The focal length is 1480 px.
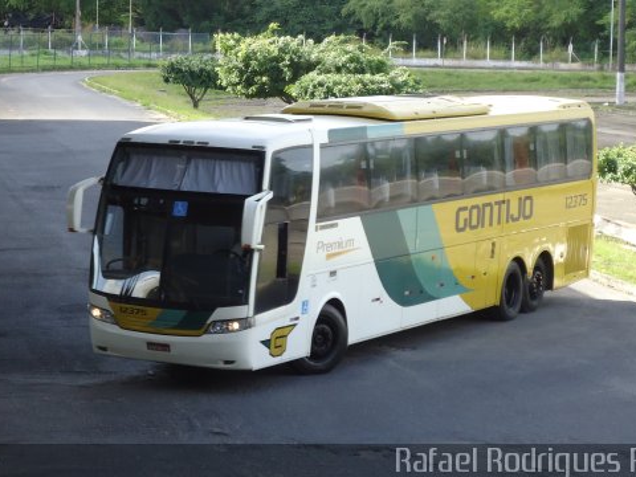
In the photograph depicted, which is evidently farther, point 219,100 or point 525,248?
point 219,100

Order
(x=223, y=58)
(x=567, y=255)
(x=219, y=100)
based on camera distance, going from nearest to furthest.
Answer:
(x=567, y=255) → (x=223, y=58) → (x=219, y=100)

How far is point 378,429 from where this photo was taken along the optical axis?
13810mm

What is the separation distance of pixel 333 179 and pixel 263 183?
1.56 meters

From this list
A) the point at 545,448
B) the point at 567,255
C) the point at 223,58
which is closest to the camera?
the point at 545,448

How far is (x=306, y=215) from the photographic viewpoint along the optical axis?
16.3m

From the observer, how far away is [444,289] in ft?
62.8

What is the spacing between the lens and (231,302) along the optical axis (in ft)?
50.3

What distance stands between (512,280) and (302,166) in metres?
5.76

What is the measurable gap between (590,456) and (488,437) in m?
1.05

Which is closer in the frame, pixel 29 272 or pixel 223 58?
pixel 29 272

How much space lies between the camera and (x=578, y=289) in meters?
23.8

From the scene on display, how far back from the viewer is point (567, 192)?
881 inches

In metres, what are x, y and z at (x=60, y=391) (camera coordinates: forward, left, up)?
(15.27, 2.67, -1.58)

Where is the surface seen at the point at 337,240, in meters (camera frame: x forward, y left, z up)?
(16.86, -0.22, -0.02)

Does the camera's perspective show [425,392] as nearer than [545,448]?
No

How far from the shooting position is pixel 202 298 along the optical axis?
15.4 metres

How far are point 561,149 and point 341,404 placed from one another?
8.53 meters

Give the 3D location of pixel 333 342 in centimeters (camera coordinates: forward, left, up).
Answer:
(1683, -17, -119)

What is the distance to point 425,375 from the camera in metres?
16.6

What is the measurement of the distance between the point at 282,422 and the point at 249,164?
9.80ft

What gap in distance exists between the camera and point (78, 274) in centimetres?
2288

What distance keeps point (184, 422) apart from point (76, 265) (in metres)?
10.2
